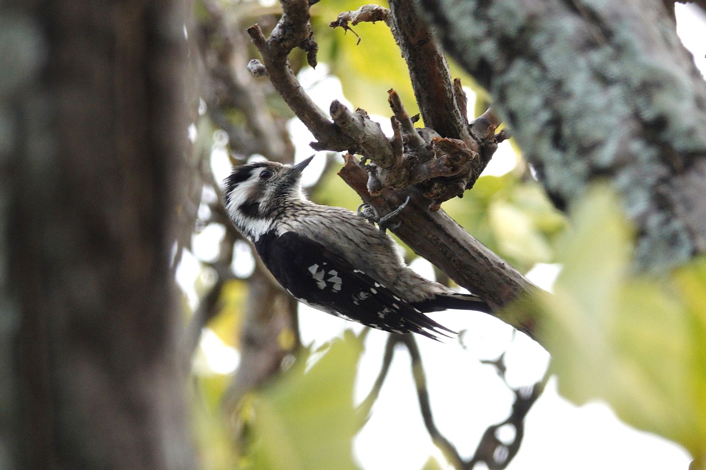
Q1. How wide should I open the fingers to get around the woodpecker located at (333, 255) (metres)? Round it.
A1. I'd put it at 0.04 m.

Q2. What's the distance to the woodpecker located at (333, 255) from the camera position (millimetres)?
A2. Estimated at 414 mm.

